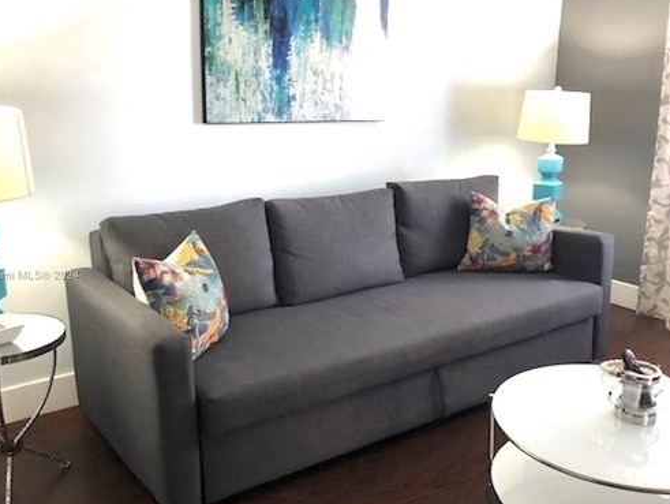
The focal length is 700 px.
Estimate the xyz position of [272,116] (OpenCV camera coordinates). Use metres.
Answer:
(-0.28, -0.61, 3.21)

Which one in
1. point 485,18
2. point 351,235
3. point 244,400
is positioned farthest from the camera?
point 485,18

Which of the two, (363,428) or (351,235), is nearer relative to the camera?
(363,428)

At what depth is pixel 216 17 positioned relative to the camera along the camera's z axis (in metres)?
2.95

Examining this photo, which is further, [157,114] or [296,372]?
[157,114]

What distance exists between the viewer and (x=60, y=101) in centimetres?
269

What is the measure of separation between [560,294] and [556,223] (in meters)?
0.94

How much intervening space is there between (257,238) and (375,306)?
0.56 m

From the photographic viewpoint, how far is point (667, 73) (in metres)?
3.86

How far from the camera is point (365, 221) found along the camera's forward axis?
3.19m

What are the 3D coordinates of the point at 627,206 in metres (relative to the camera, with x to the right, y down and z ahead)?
(1.77, -0.27, 4.25)

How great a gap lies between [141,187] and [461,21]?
2.05 metres

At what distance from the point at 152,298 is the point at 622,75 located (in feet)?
10.5

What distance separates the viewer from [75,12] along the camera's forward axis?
2658mm

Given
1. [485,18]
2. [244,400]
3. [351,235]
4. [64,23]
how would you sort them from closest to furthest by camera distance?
[244,400] < [64,23] < [351,235] < [485,18]

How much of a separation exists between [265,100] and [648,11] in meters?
2.35

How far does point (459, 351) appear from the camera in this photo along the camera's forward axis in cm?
268

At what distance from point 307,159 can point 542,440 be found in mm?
1901

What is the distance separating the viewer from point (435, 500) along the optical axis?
2299 millimetres

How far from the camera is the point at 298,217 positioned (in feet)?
9.84

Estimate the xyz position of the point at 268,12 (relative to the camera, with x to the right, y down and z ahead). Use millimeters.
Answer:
(-290, -1035, 3093)

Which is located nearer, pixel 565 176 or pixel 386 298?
pixel 386 298

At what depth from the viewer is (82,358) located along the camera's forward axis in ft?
8.62
